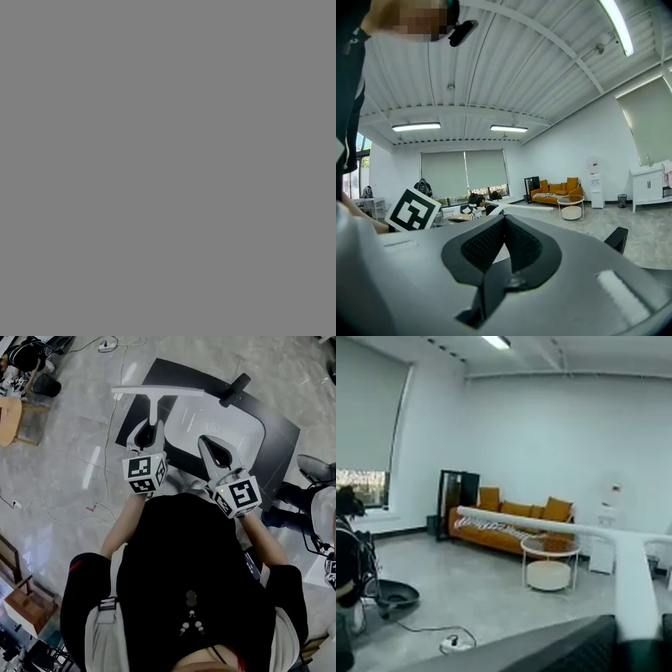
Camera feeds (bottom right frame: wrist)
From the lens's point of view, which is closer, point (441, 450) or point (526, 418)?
point (526, 418)

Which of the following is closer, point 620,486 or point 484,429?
point 620,486

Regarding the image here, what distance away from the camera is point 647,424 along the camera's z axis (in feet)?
7.820

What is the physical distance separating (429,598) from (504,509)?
1654 mm

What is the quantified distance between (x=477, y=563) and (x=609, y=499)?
1.724m

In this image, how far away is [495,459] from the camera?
12.310 feet

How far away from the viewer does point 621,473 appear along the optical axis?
2521 mm

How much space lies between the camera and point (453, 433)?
416.8 cm

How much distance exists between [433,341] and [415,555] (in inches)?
112.41

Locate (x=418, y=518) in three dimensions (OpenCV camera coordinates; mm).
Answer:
(-1351, 225, 3999)

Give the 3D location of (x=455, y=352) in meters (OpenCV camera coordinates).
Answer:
(-0.927, -2.253, 3.498)

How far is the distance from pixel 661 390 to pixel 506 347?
1950 mm

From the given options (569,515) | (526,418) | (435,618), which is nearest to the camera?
(435,618)

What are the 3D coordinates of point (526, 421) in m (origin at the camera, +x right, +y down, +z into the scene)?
(0.267, -1.203, 3.419)

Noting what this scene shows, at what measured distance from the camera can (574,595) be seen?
2.082 m

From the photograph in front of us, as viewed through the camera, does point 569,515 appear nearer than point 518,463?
Yes

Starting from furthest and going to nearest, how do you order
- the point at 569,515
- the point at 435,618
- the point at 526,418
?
the point at 526,418
the point at 569,515
the point at 435,618

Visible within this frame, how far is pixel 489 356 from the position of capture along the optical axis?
135.45 inches

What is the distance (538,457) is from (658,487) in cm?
172.6

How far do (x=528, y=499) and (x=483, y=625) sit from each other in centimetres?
201.5

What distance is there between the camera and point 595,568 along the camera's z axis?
2.601 m

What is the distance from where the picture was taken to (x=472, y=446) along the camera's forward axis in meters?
4.012

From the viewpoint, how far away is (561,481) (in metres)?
3.120
